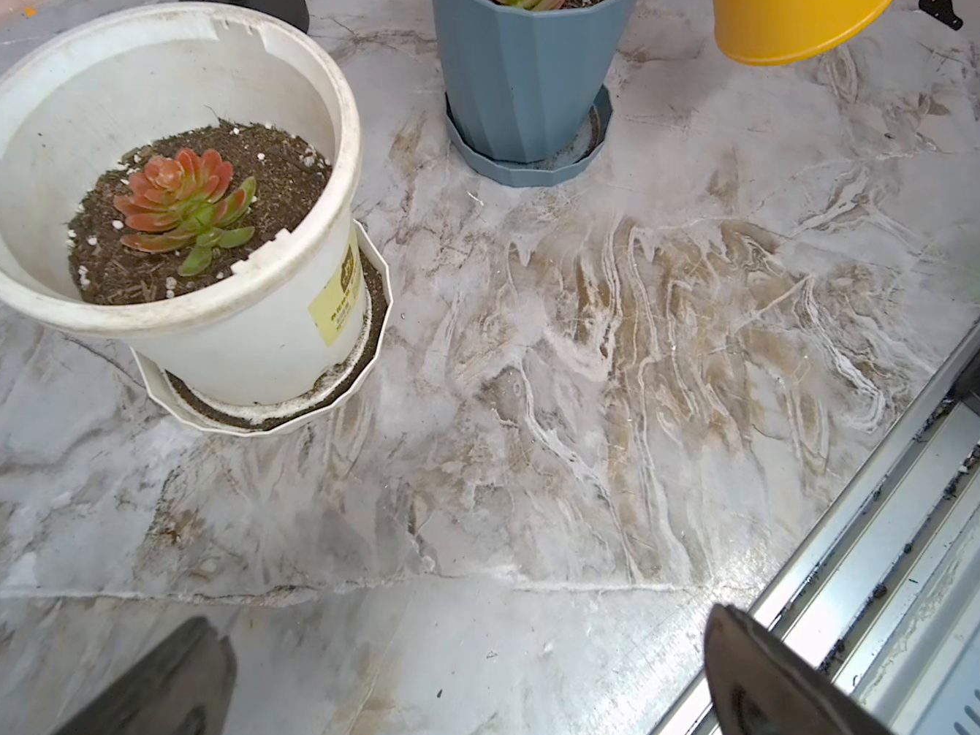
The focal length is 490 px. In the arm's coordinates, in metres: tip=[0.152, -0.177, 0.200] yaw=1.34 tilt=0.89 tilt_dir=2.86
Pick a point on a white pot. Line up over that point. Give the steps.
White pot: pixel (142, 75)
Going straight down, the gripper lands at: (446, 611)
Offset right in the picture ≈ -0.160 m
Offset up in the picture ≈ 0.231 m
Picture right, in the arm's axes = (cos(yaw), sin(yaw)) = (cos(1.34), sin(1.34)) = (0.229, 0.973)
Picture up, in the arm's axes = (-sin(yaw), cos(yaw)) = (-0.973, 0.229)
Move = offset right × picture right + offset up × picture up = -0.160 × (0.229, 0.973) + 0.231 × (-0.973, 0.229) = (-0.261, -0.103) m
Target = tip + move = (0.152, -0.177) + (-0.261, -0.103) = (-0.109, -0.280) m
Distance to move = √((-0.261)² + (-0.103)²) = 0.281 m
Already lined up (within 0.02 m)? 0.281 ≥ 0.02, so no
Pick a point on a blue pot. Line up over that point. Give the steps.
Blue pot: pixel (527, 63)
Going straight down, the gripper lands at: (446, 611)
Offset right in the picture ≈ 0.041 m
Offset up in the picture ≈ 0.279 m
Picture right, in the arm's axes = (cos(yaw), sin(yaw)) = (cos(1.34), sin(1.34)) = (0.229, 0.973)
Picture up, in the arm's axes = (-sin(yaw), cos(yaw)) = (-0.973, 0.229)
Move = offset right × picture right + offset up × picture up = 0.041 × (0.229, 0.973) + 0.279 × (-0.973, 0.229) = (-0.262, 0.104) m
Target = tip + move = (0.152, -0.177) + (-0.262, 0.104) = (-0.110, -0.073) m
Distance to move = √((-0.262)² + 0.104²) = 0.282 m
Already lined up (within 0.02 m)? 0.282 ≥ 0.02, so no
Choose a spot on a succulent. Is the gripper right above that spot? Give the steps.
Succulent: pixel (176, 206)
Going straight down, the gripper lands at: (446, 611)
Offset right in the picture ≈ -0.132 m
Offset up in the picture ≈ 0.164 m
Picture right, in the arm's axes = (cos(yaw), sin(yaw)) = (cos(1.34), sin(1.34)) = (0.229, 0.973)
Picture up, in the arm's axes = (-sin(yaw), cos(yaw)) = (-0.973, 0.229)
Move = offset right × picture right + offset up × picture up = -0.132 × (0.229, 0.973) + 0.164 × (-0.973, 0.229) = (-0.190, -0.091) m
Target = tip + move = (0.152, -0.177) + (-0.190, -0.091) = (-0.038, -0.268) m
Distance to move = √((-0.190)² + (-0.091)²) = 0.211 m
Lined up (within 0.02 m)? 0.211 ≥ 0.02, so no
